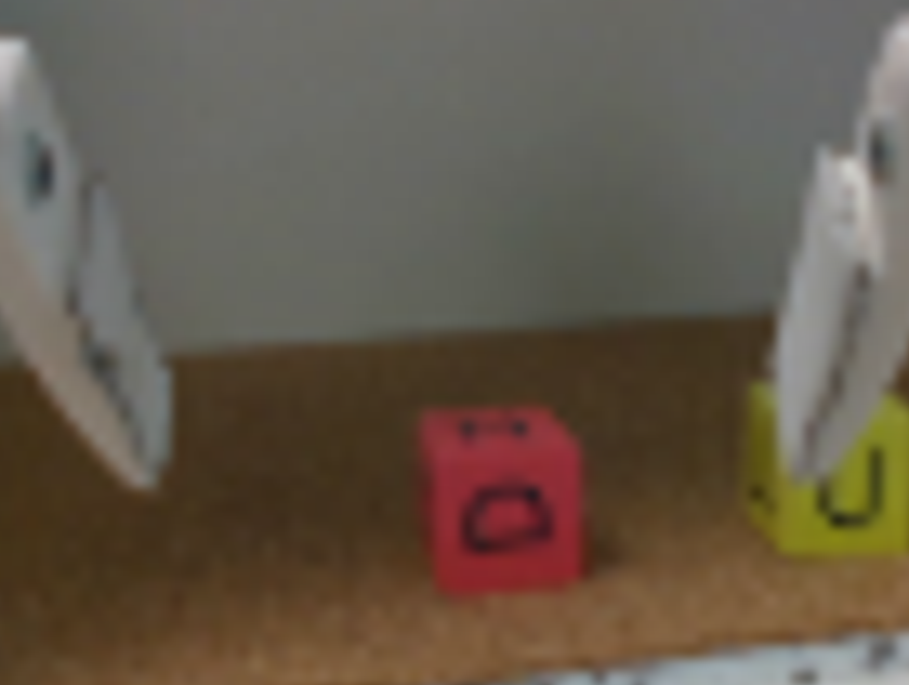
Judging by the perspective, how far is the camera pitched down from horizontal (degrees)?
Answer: 17
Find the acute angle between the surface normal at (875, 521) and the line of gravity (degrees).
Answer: 85
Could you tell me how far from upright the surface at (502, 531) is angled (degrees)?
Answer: 6
